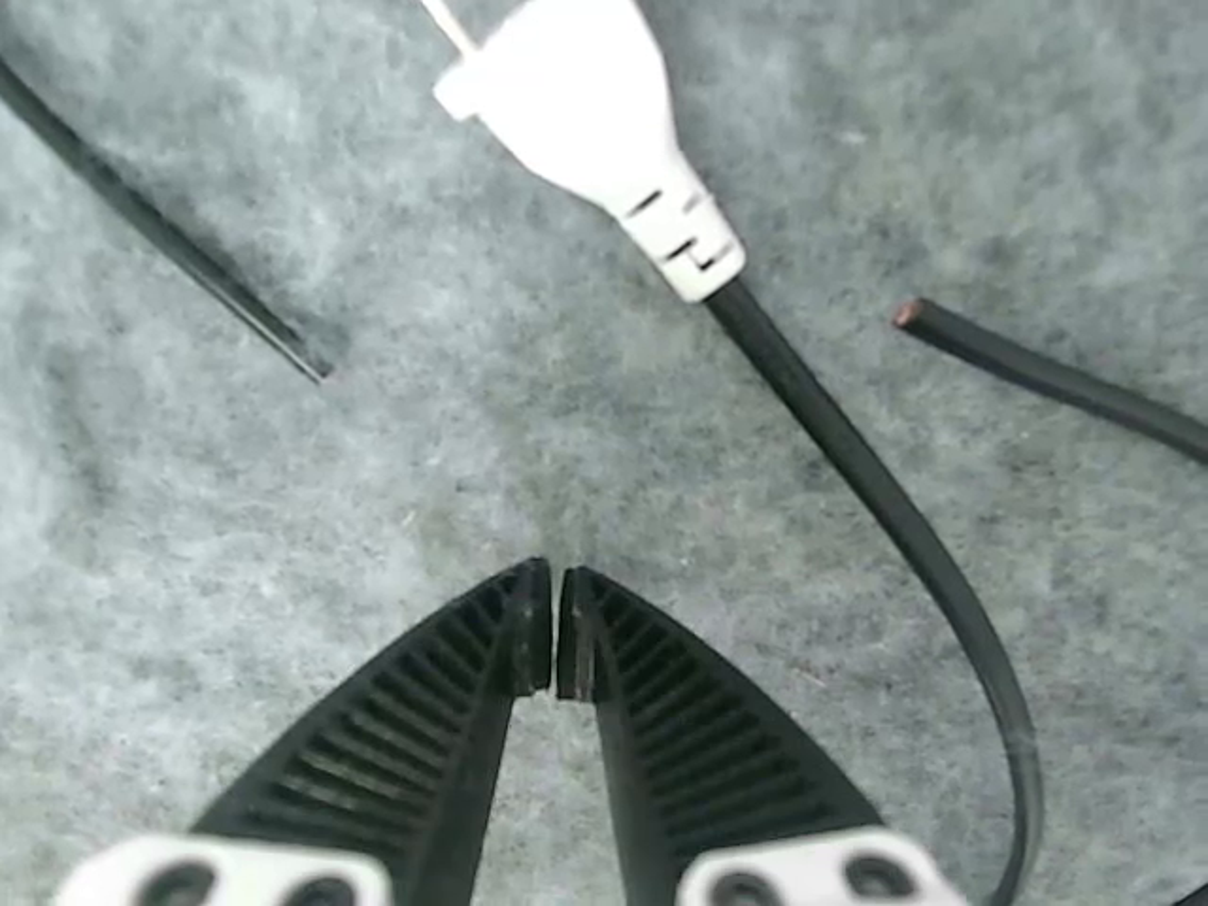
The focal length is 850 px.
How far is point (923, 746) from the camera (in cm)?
13.5
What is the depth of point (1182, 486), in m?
0.119
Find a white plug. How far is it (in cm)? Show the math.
Position in the image: (569, 83)
Endpoints: (547, 178), (655, 42)
Size in pixels = √((655 - 547)² + (178 - 42)²) = 174 px
Physical size ≈ 1.8 cm
Distance = focal length · physical size / size in pixels = 850 · 1.8 / 174 = 8.8 cm
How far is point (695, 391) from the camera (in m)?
0.115
